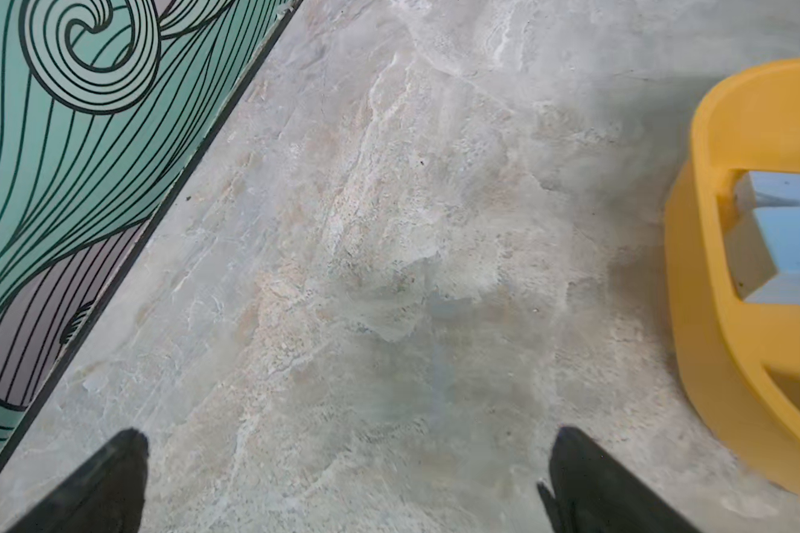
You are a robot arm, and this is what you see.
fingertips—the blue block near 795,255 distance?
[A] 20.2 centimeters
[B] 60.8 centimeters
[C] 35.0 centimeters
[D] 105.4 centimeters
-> [A] 20.2 centimeters
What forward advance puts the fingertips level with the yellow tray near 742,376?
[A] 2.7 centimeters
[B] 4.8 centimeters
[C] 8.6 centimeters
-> [A] 2.7 centimeters
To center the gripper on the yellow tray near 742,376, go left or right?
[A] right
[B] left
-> [A] right
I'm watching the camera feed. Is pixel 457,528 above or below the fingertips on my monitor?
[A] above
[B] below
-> [B] below
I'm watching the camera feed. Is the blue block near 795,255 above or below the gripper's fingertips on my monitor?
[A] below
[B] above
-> [B] above
